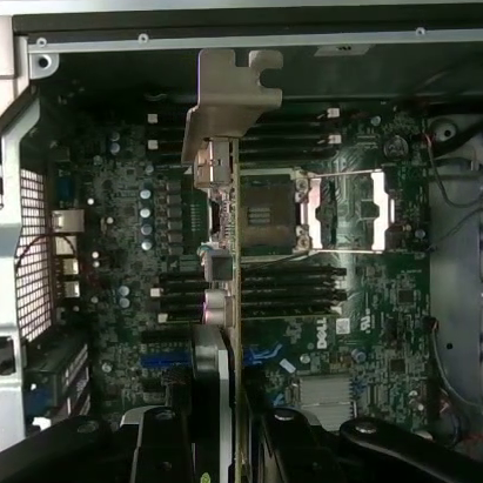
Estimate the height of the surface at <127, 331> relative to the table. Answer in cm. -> It's 1.5 centimetres up.
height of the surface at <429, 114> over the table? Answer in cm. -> Its height is 0.0 centimetres.
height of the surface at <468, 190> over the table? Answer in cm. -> It's 0.0 centimetres up.
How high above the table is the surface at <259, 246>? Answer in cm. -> It's 1.6 centimetres up.
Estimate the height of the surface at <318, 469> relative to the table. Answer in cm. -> Its height is 31.1 centimetres.
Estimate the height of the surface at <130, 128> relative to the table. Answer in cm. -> Its height is 1.6 centimetres.
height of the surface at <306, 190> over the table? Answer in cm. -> It's 2.0 centimetres up.
